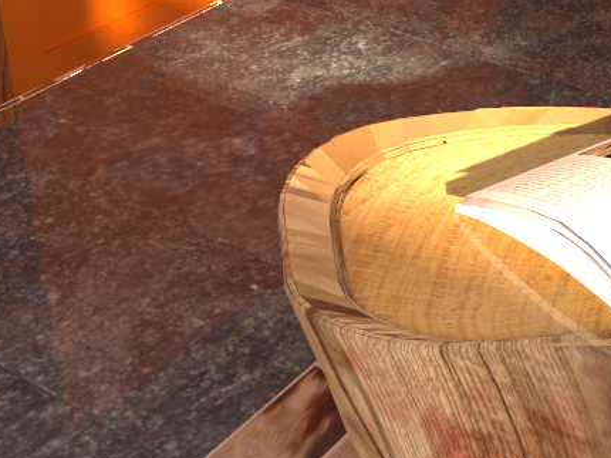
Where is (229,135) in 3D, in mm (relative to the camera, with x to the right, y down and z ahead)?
(-57, -70, 958)

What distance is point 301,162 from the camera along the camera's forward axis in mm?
923

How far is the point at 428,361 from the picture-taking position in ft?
2.41

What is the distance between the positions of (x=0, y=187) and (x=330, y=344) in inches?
11.5

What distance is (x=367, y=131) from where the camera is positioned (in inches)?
37.8

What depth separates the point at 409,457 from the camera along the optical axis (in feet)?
2.20

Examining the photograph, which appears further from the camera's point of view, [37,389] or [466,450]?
[37,389]

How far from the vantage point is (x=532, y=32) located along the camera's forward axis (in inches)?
43.3

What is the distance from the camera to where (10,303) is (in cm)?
79

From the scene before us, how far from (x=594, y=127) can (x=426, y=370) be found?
32cm

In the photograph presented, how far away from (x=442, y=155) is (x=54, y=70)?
5.13 feet

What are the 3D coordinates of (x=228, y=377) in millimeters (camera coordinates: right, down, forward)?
(-43, 84, 730)

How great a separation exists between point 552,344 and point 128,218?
303 mm

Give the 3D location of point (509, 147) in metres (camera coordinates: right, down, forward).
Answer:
(0.15, -0.06, 0.93)

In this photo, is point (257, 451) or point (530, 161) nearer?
point (257, 451)

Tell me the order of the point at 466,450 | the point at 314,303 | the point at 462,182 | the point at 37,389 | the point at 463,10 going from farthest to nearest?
the point at 463,10 > the point at 462,182 > the point at 314,303 > the point at 37,389 > the point at 466,450

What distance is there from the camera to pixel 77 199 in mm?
889

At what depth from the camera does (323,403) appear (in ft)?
2.33

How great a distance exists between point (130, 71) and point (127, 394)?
40 cm

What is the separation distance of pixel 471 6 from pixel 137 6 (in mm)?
1449

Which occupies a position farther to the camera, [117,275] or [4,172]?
[4,172]

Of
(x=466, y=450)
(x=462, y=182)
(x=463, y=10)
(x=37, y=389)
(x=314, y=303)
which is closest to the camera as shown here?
(x=466, y=450)

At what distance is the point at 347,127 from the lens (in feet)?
3.17
